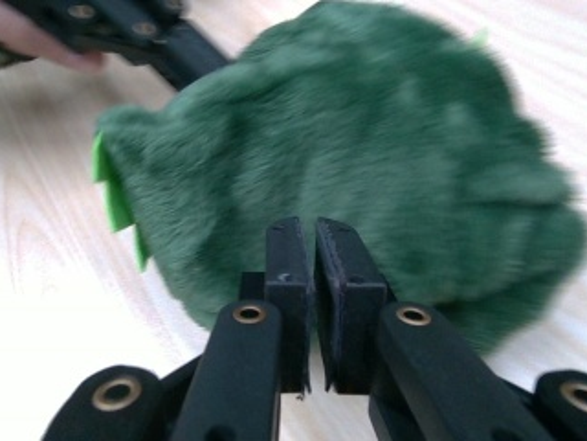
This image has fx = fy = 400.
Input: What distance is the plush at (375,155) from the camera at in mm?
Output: About 137 mm.
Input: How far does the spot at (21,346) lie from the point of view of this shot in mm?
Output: 154 mm or so.
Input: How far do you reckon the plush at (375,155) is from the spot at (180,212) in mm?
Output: Approximately 67 mm.
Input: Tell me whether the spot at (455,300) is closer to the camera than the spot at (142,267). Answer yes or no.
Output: yes
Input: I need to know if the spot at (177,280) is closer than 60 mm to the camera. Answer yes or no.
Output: no
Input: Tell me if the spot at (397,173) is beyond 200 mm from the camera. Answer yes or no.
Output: no
